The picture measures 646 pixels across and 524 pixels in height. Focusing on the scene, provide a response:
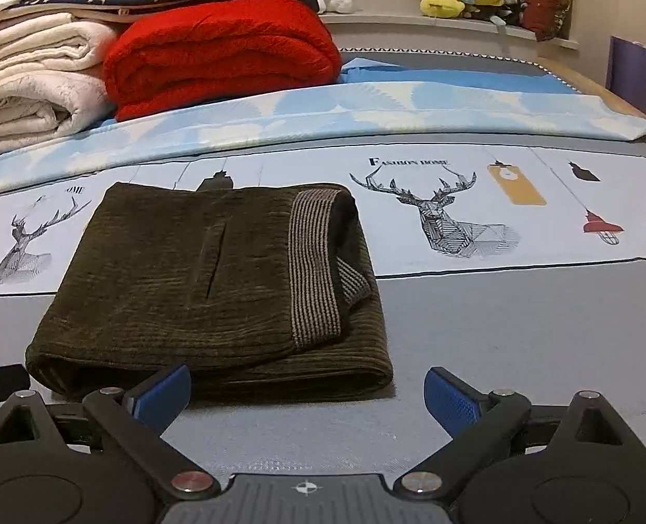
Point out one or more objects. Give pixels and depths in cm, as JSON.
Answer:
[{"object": "deer-print cover", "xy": [467, 210], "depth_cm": 47.2}]

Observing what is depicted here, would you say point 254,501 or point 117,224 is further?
point 117,224

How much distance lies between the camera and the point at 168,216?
0.368 metres

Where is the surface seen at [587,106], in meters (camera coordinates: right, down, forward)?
(0.701, -0.423, 0.795)

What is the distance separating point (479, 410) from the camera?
0.287ft

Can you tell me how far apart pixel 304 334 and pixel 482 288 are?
21.0 cm

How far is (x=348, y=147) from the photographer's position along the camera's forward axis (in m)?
0.613

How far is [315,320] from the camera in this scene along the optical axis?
0.871 feet

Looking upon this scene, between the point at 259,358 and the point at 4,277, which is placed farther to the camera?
the point at 4,277

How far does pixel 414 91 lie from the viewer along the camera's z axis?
2.645 feet

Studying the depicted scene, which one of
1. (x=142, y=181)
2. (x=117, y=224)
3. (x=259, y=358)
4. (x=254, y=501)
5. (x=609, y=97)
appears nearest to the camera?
(x=254, y=501)

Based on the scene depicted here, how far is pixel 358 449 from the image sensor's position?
25.7 centimetres

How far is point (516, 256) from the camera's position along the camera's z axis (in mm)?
403

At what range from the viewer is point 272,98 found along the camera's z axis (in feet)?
2.618

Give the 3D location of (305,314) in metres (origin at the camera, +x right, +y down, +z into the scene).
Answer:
(-0.012, 0.037, 0.269)

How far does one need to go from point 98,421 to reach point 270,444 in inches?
8.68

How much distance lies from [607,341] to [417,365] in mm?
198

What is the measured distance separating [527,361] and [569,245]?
0.198 meters
